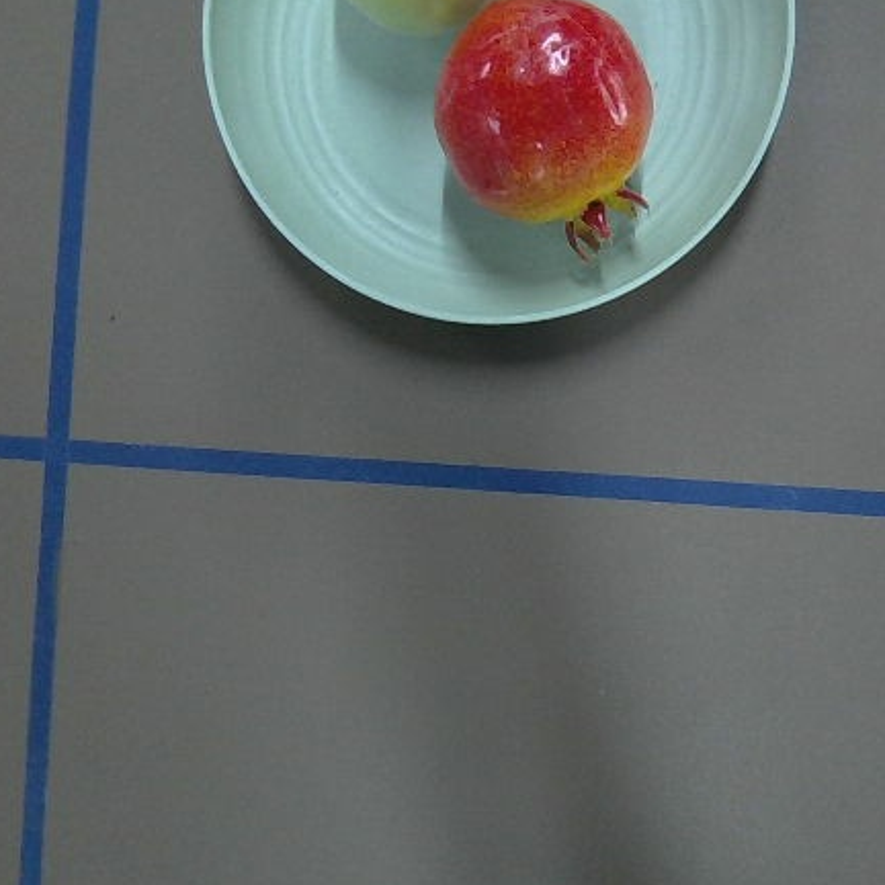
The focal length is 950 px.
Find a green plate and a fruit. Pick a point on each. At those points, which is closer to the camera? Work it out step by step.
Green plate: at (322, 99), depth ~ 38.5 cm
Fruit: at (545, 91), depth ~ 31.9 cm
Comparison: 31.9 < 38.5
Answer: fruit
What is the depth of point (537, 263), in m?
0.379
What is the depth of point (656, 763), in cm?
39.2
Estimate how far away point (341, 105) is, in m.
0.386
